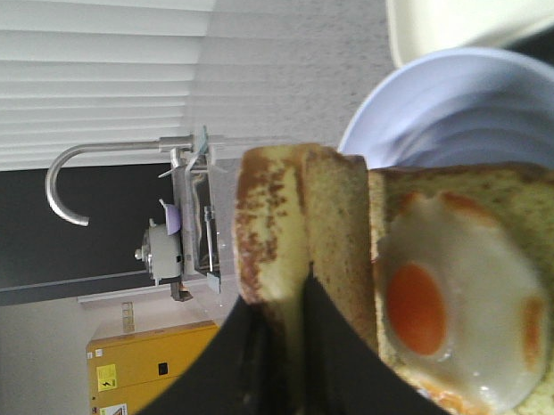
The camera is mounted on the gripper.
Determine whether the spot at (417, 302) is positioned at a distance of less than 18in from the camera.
Yep
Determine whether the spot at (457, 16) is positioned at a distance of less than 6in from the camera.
Nope
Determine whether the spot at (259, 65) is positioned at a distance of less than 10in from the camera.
Nope
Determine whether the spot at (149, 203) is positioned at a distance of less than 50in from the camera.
Nope
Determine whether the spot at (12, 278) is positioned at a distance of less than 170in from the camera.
Yep
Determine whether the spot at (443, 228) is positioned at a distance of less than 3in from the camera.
Nope
